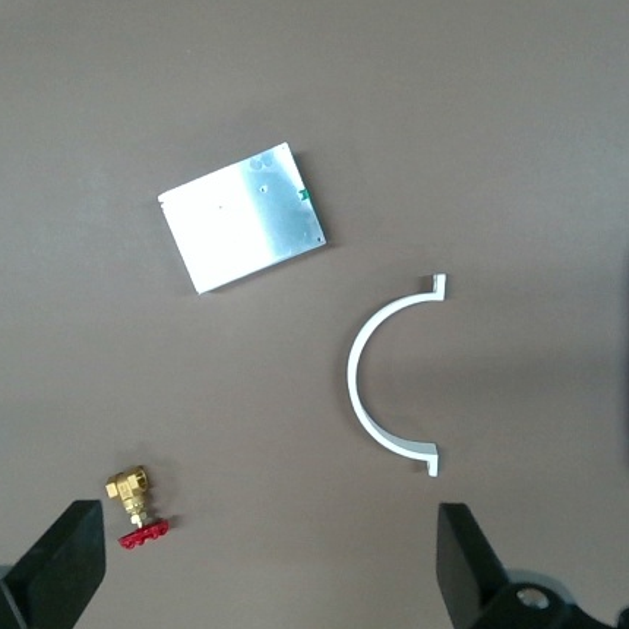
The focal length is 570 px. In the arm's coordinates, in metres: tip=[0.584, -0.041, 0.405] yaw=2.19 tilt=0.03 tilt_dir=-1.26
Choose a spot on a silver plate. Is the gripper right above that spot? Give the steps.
Silver plate: pixel (240, 218)
Where the gripper would land: (308, 348)
Gap right in the picture ~ -0.058 m
Gap up in the picture ~ 0.127 m
Picture right, in the arm's axes = (cos(yaw), sin(yaw)) = (cos(2.19), sin(2.19)) = (-0.580, 0.814)
Picture up, in the arm's axes = (-sin(yaw), cos(yaw)) = (-0.814, -0.580)
Move = gap right * picture right + gap up * picture up = -0.058 * (-0.580, 0.814) + 0.127 * (-0.814, -0.580) = (-0.070, -0.121) m
Target = tip + move = (0.584, -0.041) + (-0.070, -0.121) = (0.514, -0.162) m
Distance to move = sqrt((-0.070)**2 + (-0.121)**2) = 0.140 m
Lined up (within 0.02 m)? 0.140 >= 0.02, so no
